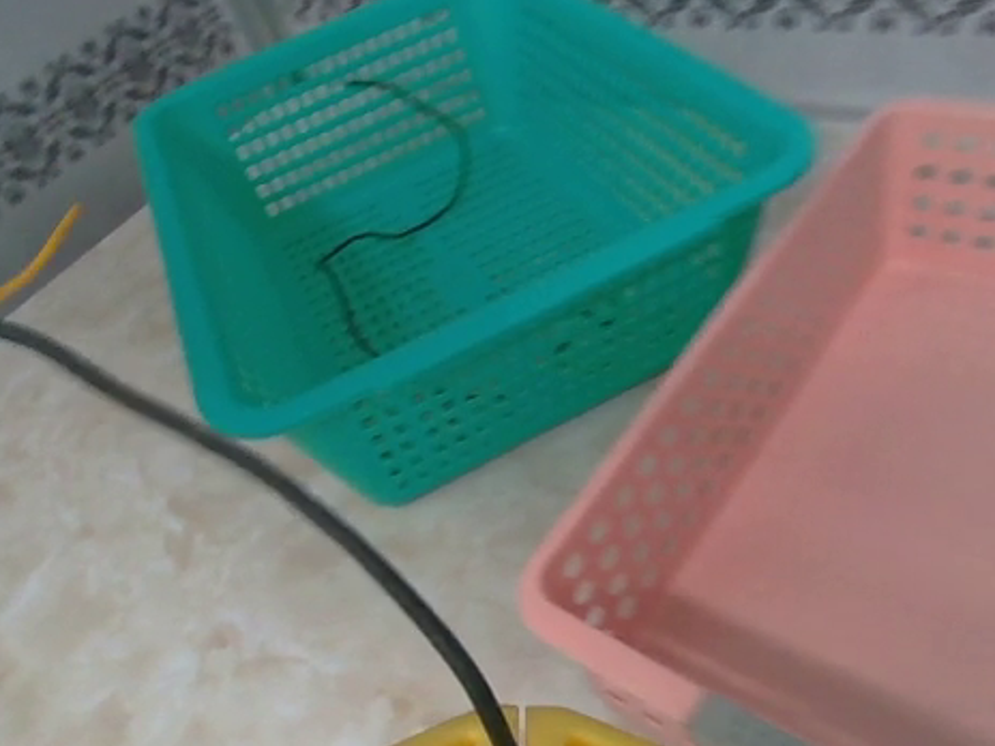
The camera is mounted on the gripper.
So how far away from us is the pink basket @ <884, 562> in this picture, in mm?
~312 mm.

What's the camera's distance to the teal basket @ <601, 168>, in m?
~0.497 m.

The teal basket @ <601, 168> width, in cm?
~26.1 cm.

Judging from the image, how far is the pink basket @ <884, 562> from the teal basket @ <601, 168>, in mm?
~289 mm.

